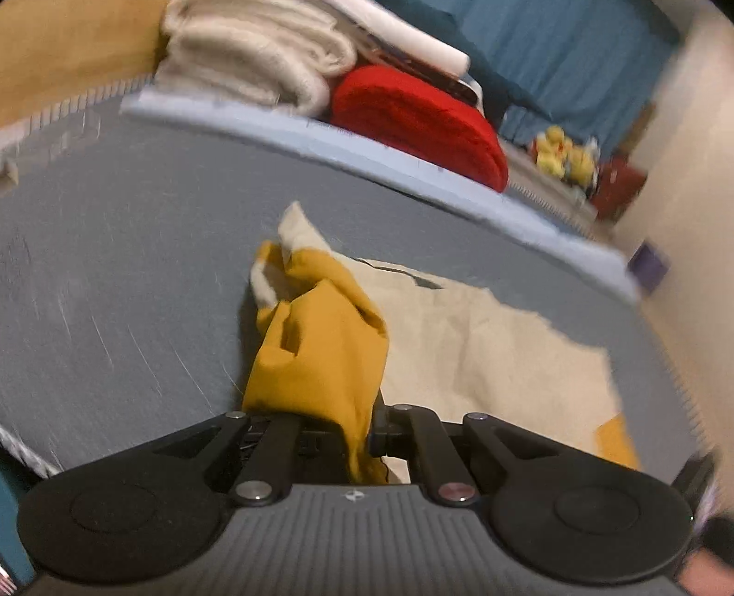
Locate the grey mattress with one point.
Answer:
(112, 285)

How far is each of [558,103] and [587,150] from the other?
406 millimetres

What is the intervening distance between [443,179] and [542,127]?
64.01 inches

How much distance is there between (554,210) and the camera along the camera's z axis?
153.6cm

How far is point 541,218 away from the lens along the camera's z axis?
45.23 inches

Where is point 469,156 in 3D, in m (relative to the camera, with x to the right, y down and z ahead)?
(0.312, -0.432, 0.946)

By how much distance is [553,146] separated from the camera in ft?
4.962

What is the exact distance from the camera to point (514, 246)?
89.1 cm

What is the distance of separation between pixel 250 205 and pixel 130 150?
1.017ft

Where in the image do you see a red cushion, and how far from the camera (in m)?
[423,122], 0.886 m

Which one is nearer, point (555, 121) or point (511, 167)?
point (511, 167)

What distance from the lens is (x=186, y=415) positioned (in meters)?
0.252

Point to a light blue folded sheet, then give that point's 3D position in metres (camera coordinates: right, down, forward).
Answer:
(367, 156), at (0.004, -0.366, 0.831)

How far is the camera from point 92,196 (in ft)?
1.255

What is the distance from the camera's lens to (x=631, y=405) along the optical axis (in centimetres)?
56.5

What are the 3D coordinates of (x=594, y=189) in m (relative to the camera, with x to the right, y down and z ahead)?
(1.296, -0.621, 1.560)

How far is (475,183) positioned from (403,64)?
1.457ft

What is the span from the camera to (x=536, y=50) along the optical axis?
158.9 cm

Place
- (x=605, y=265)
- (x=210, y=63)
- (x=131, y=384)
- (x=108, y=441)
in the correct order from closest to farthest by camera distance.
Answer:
(x=108, y=441) → (x=131, y=384) → (x=210, y=63) → (x=605, y=265)

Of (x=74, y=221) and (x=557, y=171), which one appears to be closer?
(x=74, y=221)
